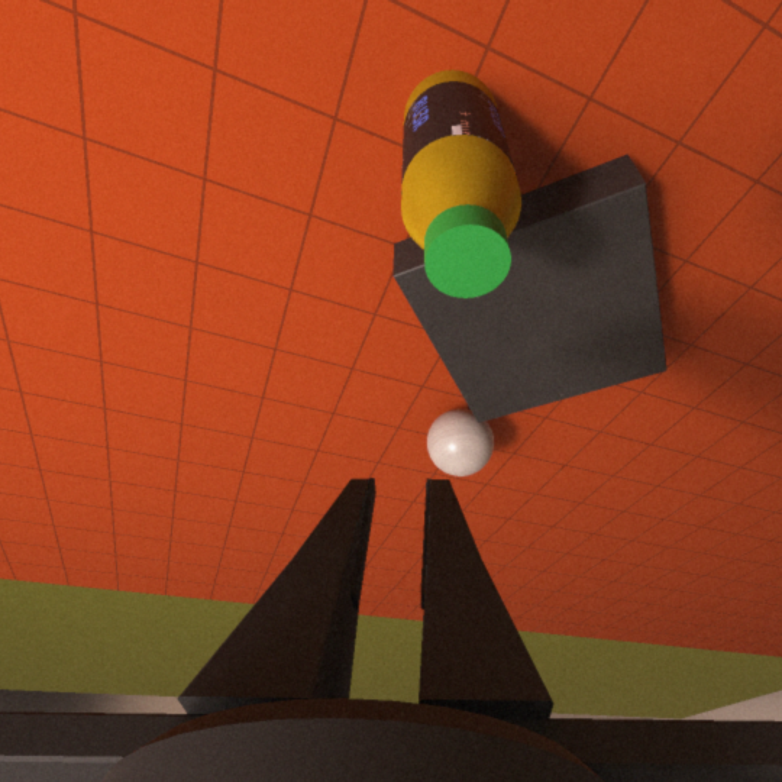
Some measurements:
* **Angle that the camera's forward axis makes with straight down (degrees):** 48
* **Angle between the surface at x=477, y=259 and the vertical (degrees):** 90
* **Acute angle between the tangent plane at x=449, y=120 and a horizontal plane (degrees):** 90
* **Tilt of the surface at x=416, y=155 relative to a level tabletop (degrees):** 90
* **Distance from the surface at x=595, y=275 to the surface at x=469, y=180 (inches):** 5.3
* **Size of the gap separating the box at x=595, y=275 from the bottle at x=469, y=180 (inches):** 1.0
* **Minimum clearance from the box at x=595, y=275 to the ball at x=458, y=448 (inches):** 0.3
